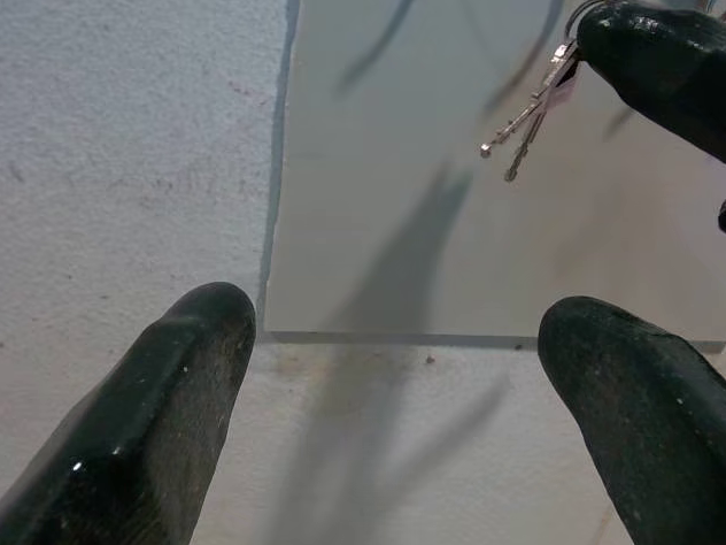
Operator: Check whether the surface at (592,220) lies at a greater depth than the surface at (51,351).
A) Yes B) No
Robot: A) Yes
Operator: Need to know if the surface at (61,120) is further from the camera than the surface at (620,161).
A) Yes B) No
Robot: B) No
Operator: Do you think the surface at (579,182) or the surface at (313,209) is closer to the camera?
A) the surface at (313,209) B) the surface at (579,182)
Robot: A) the surface at (313,209)
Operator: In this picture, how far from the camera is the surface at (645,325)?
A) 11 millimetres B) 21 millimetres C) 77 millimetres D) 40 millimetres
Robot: C) 77 millimetres
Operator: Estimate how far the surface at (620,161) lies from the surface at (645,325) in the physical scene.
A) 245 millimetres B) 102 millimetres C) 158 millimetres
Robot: C) 158 millimetres
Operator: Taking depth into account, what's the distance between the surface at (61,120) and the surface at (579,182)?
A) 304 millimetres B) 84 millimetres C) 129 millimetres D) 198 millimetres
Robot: D) 198 millimetres
